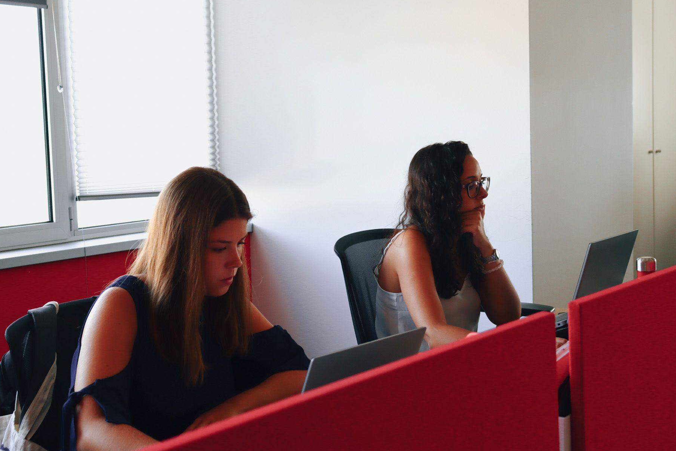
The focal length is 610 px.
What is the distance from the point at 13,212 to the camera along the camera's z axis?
108 inches

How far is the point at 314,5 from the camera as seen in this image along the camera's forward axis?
9.95ft

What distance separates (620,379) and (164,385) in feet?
2.94

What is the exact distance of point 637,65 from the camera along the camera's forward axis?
3.16m

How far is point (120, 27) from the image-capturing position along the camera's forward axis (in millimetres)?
3036

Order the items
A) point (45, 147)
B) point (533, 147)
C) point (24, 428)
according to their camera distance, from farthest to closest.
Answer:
point (45, 147) > point (533, 147) > point (24, 428)

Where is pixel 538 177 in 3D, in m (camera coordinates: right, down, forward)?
(0.80, -0.19, 2.42)

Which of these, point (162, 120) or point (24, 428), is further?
point (162, 120)

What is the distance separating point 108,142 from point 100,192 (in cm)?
26

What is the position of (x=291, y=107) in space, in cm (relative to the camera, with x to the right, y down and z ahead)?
(-24, -62, 318)

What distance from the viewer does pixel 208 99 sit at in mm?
3400

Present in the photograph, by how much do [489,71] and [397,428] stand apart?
6.58 ft

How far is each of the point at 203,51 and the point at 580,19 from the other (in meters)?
1.94

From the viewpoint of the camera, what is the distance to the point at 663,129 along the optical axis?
3.44 m

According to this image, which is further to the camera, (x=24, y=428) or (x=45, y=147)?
(x=45, y=147)

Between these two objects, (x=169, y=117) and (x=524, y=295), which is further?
(x=169, y=117)

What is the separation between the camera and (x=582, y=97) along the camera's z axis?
2.65m

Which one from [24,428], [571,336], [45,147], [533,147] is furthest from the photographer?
[45,147]

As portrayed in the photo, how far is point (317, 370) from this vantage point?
2.58 feet

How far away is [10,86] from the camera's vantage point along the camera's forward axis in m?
2.66

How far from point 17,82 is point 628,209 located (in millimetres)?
2982

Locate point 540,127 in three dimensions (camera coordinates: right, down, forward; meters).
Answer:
(0.80, -0.39, 2.40)

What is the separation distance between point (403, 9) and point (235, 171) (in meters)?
1.35
